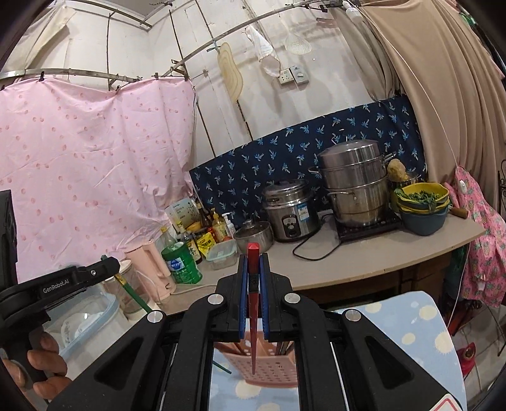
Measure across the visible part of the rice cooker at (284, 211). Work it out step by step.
Real size ≈ 21.5 cm
Opposite edges: (268, 216), (313, 203)
Size in pixels = sqrt((313 - 268)^2 + (216 - 203)^2) = 47 px
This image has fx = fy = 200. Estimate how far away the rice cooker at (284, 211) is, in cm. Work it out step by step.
Depth = focal length * real size / size in pixels = 200 * 21.5 / 47 = 91.5 cm
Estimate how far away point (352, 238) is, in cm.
69.8
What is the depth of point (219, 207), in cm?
129.6
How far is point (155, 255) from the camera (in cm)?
65.1
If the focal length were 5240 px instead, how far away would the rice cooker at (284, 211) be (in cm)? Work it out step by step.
Depth = focal length * real size / size in pixels = 5240 * 21.5 / 47 = 2397.0 cm
